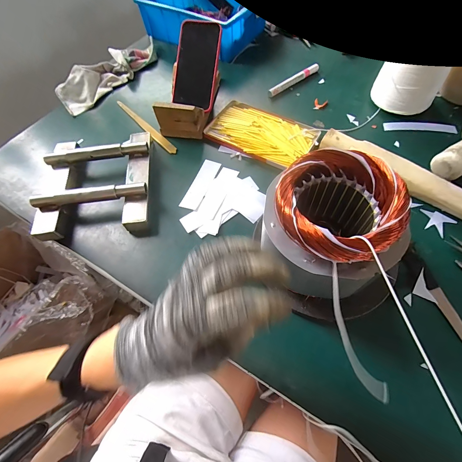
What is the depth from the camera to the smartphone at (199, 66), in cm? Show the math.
Edge pixels: (203, 20), (191, 106)
Real span parallel to the image plane ~ 17.0 cm
Span in the image = sqrt((203 - 191)**2 + (106 - 20)**2) = 87 px
Focal length ~ 260 px
Distance = focal length * real span / span in the image = 260 * 17.0 / 87 = 50.8 cm
